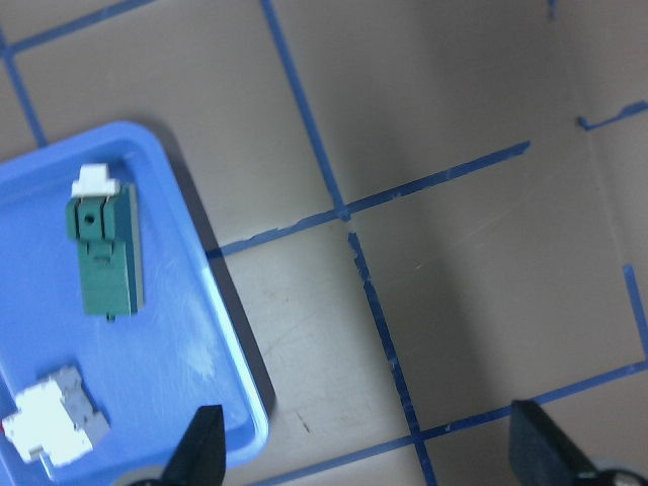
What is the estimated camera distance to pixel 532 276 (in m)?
0.449

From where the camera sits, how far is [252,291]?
0.451 meters

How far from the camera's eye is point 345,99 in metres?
0.431

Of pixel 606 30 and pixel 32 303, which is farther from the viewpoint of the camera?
pixel 32 303

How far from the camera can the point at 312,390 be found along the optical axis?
0.463 m

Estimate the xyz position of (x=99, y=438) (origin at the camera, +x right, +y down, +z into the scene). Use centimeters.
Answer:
(-21.7, 18.6, 44.8)

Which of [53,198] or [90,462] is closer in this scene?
[53,198]

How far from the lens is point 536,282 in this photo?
17.71 inches

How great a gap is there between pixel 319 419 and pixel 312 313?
0.355ft

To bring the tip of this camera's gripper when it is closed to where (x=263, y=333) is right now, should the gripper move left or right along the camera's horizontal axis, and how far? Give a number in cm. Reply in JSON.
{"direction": "left", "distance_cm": 7.4}

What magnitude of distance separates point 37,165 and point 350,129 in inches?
11.04

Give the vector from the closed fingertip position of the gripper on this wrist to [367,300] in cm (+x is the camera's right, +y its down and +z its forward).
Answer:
(2.6, -0.4, 29.2)

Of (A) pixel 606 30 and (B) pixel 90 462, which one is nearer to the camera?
(A) pixel 606 30

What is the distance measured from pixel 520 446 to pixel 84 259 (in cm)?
39.3

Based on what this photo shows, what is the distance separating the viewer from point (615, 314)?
453 mm

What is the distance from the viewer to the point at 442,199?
0.441 metres

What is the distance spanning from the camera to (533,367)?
459mm

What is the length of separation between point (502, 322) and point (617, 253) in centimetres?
12.6

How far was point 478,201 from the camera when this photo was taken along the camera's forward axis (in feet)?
1.447

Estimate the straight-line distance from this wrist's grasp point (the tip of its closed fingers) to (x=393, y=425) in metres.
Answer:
0.334

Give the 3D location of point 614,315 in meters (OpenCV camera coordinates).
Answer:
(0.278, 0.068, 0.453)

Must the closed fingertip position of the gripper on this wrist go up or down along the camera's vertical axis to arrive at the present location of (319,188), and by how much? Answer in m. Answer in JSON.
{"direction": "up", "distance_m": 0.110}

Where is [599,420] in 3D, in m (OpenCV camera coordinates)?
(0.272, 0.175, 0.465)

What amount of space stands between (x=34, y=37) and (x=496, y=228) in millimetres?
461

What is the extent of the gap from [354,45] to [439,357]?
30.5 centimetres
